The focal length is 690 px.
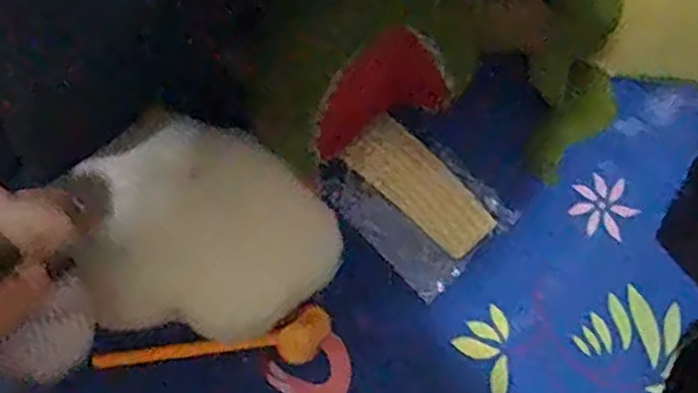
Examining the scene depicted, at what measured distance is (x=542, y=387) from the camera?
47.2 cm

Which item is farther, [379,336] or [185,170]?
[379,336]

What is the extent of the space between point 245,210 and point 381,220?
10.7 cm

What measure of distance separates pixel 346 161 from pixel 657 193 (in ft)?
0.75

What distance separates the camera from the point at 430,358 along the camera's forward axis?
48.2 centimetres

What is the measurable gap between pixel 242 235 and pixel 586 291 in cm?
24.4

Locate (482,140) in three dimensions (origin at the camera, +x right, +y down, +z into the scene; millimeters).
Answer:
(95, -40, 491)

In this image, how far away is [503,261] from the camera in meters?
0.49

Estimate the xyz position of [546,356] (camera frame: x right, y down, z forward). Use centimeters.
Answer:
(13.6, 11.0, 47.7)

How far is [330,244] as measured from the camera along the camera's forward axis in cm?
45.9

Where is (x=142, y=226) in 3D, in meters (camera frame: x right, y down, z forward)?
(-0.125, 0.018, 0.420)

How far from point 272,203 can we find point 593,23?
0.24 m

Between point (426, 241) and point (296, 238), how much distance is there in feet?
0.34

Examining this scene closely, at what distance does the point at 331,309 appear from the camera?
0.49 m

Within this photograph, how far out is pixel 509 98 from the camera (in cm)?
47.8

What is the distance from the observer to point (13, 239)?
371 millimetres

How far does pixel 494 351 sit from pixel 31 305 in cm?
29.5

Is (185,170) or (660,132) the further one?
(660,132)

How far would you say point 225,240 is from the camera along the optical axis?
1.449ft

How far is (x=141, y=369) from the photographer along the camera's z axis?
0.48 meters
